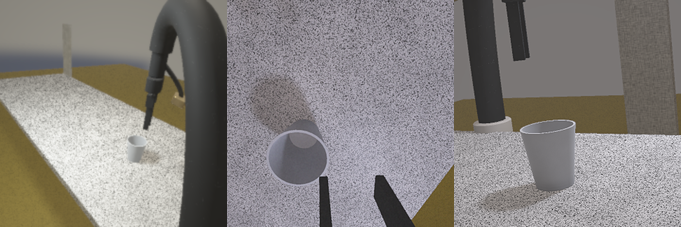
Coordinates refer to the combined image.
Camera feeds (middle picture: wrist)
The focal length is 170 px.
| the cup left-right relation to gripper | left |
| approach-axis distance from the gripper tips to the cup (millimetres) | 157 |
